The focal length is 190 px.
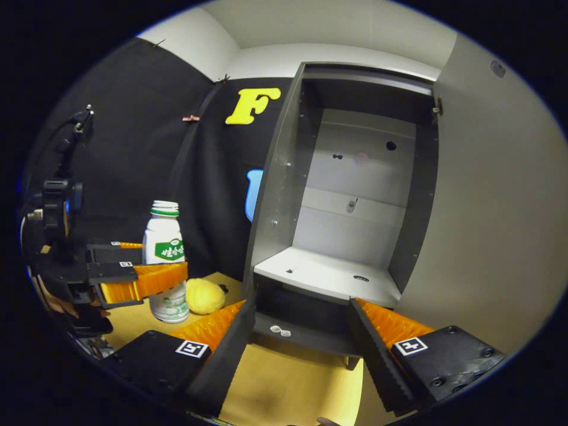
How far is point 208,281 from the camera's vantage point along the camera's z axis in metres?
0.603

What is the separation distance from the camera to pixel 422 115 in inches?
15.65

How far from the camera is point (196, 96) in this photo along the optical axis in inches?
33.99

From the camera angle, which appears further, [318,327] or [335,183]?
[335,183]

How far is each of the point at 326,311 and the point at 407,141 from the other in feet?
2.337

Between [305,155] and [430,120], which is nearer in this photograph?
[430,120]

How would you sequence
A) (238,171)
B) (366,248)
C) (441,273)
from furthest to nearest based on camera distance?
(238,171) > (366,248) > (441,273)

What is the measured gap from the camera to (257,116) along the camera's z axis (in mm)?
847

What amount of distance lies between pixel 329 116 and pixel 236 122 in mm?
514

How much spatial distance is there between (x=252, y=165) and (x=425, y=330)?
87.3cm

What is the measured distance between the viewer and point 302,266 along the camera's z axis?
448mm

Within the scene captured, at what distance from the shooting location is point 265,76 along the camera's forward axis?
2.866 feet

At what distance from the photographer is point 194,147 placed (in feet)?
3.028

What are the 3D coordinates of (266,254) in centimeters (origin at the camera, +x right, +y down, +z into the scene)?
(-4.3, 11.1, 44.3)

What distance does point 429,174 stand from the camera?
346 millimetres

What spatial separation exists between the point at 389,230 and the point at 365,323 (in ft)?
1.686

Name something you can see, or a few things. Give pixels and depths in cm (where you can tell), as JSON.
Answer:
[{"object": "open grey cabinet", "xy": [281, 195], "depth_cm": 45.0}, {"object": "cabinet door", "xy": [488, 225]}, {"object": "bottle", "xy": [164, 248]}]

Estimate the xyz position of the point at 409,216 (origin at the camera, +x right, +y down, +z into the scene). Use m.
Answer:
(0.352, 0.008, 0.451)
